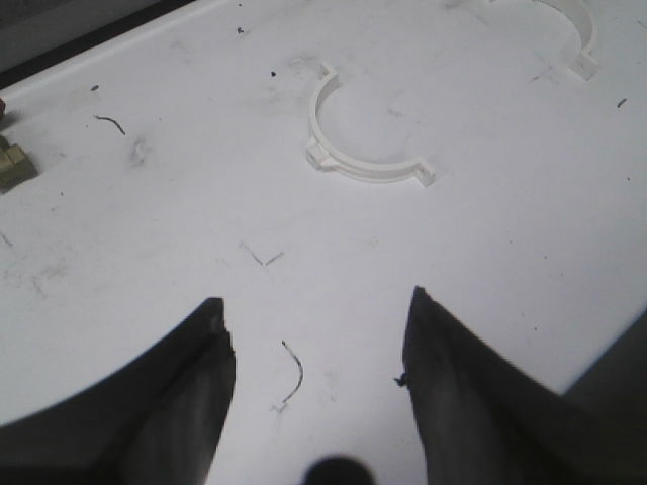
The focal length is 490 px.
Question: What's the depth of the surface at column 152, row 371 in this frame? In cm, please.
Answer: The estimated depth of the surface at column 152, row 371 from the camera is 8.3 cm.

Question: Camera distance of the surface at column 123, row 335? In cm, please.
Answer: The distance between the lens and the surface at column 123, row 335 is 35.5 cm.

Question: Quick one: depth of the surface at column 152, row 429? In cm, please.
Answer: The surface at column 152, row 429 appears at a camera distance of 7.1 cm.

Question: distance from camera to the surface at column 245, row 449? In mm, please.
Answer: From the viewpoint of this photo, the surface at column 245, row 449 is 326 mm away.

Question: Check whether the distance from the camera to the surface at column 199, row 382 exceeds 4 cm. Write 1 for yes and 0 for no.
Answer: 1

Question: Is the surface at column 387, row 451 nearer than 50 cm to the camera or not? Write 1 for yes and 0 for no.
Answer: 1

